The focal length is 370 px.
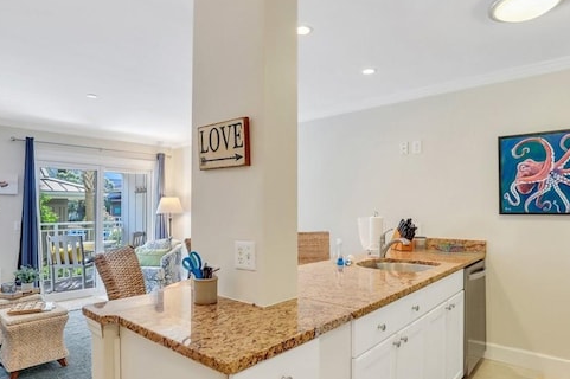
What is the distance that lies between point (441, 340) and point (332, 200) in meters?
2.24

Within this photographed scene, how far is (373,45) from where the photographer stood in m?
2.72

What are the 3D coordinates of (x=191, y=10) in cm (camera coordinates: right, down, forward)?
(-55, -104, 220)

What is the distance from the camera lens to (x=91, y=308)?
144 centimetres

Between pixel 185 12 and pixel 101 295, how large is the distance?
4890 millimetres

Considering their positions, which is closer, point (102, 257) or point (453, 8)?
point (453, 8)

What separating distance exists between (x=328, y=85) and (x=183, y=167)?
382cm

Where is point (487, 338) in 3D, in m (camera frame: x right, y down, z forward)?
(1.76, 1.30, 3.24)

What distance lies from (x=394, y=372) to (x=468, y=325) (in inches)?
52.0

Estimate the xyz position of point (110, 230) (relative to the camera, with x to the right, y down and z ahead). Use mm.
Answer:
(-2860, 677, 6039)

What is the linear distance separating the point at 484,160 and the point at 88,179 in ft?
17.7

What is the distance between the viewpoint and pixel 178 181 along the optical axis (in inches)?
264

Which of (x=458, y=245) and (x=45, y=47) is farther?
(x=458, y=245)

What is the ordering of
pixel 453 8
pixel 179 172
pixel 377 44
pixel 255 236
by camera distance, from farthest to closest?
pixel 179 172, pixel 377 44, pixel 453 8, pixel 255 236

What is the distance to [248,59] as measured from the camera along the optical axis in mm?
1513

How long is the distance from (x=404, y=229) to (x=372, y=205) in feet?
2.11

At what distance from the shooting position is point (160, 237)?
642 centimetres

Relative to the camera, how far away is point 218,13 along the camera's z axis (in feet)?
5.45

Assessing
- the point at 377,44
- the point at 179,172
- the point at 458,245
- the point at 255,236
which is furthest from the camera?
the point at 179,172

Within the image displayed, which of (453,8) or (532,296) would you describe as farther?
(532,296)

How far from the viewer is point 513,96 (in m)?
3.20

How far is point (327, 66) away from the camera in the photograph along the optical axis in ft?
10.2

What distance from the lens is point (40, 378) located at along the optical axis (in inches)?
109
